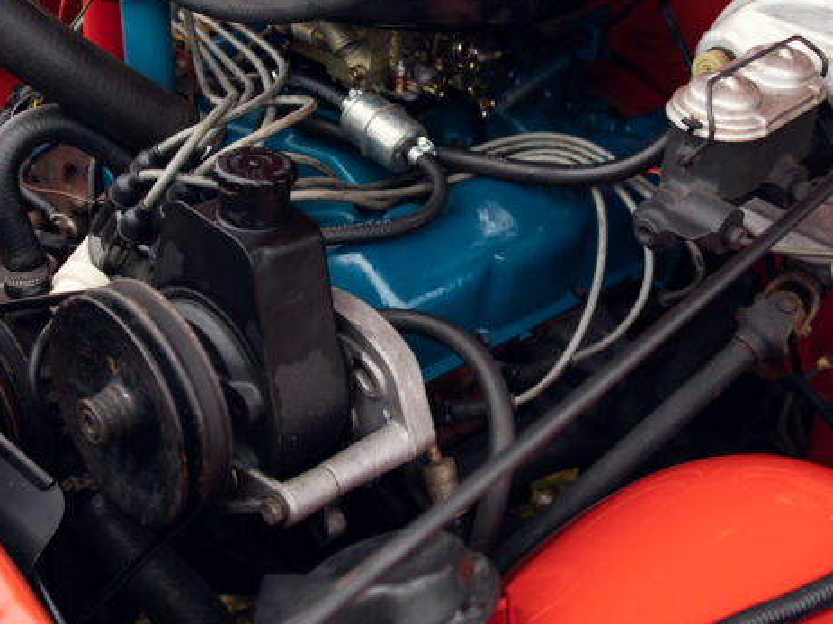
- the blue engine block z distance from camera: 1.092 metres.
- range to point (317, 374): 0.899 metres.
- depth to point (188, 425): 0.849 metres.
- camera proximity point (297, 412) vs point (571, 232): Point (297, 412).
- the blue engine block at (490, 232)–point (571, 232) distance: 0.074 metres.
